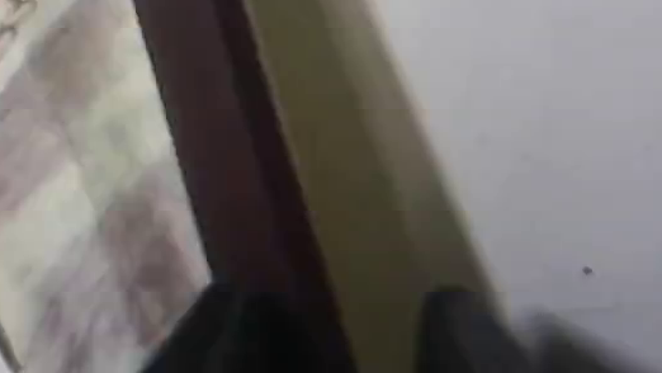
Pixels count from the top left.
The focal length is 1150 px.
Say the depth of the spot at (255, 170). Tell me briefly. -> Roughly 11.8 cm from the viewpoint.
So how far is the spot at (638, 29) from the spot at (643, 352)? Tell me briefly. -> approx 3.0 cm
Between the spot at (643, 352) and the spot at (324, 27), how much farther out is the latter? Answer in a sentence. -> Depth difference is 2.3 cm.
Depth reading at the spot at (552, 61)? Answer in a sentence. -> The spot at (552, 61) sits about 11.3 cm away.
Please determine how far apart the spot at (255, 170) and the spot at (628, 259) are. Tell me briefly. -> Looks like 3.8 cm.
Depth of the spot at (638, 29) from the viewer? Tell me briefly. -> About 10.5 cm.
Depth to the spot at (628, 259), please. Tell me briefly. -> Looks like 11.0 cm.
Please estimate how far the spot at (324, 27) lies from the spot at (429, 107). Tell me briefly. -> roughly 1.8 cm
